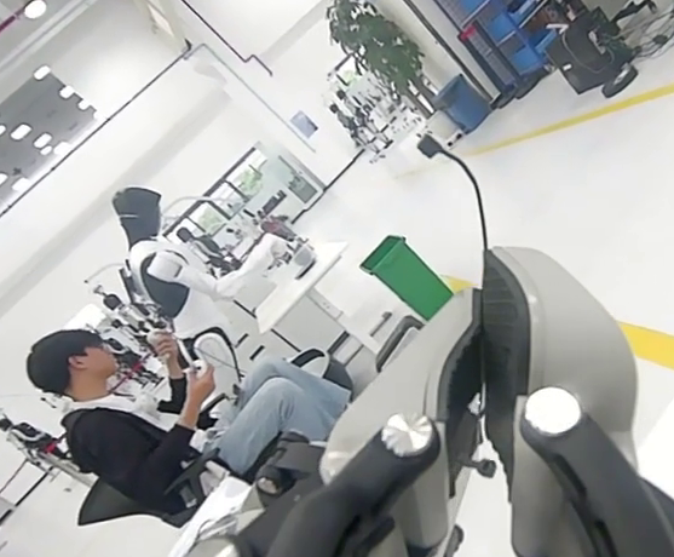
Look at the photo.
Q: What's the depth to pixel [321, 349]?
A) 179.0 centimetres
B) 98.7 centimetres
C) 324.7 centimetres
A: C)
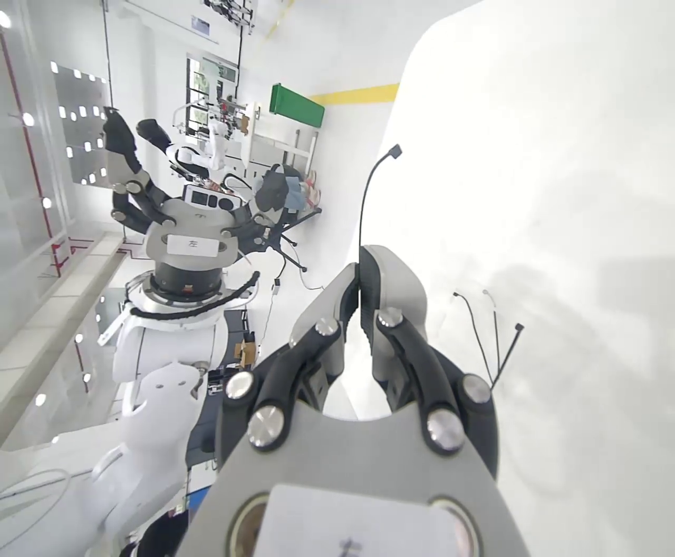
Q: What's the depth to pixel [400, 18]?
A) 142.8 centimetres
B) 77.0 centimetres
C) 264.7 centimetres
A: A)
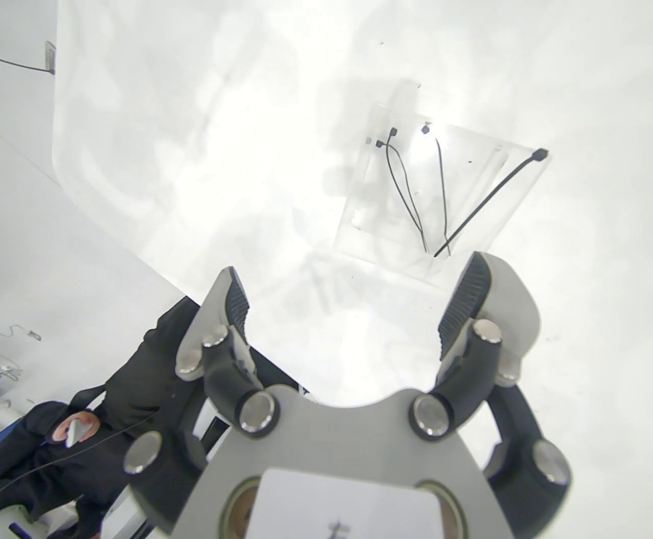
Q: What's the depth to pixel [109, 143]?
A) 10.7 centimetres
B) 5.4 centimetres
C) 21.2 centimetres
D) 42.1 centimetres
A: C)
